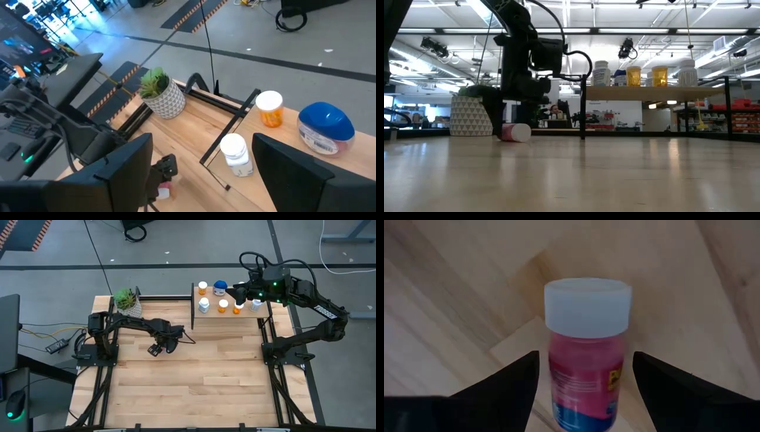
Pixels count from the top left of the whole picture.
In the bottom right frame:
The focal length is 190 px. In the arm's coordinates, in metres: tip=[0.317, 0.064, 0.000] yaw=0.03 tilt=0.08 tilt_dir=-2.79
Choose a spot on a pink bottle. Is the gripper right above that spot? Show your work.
Pink bottle: at (587, 349)
Spot straight below the gripper: (590, 361)
Gap right in the picture ≈ -0.001 m
Gap up in the picture ≈ 0.018 m
Picture right, in the arm's axes = (cos(yaw), sin(yaw)) = (cos(0.03), sin(0.03)) = (1.000, 0.030)
Picture up, in the arm's axes = (-sin(yaw), cos(yaw)) = (-0.030, 1.000)
Move = gap right × picture right + gap up × picture up = -0.001 × (1.000, 0.030) + 0.018 × (-0.030, 1.000) = (-0.002, 0.018) m
Target = tip + move = (0.317, 0.064) + (-0.002, 0.018) = (0.315, 0.082) m
Length of the move = √((-0.002)² + 0.018²) = 0.018 m
Lined up (within 0.02 m)? 0.018 < 0.02, so yes
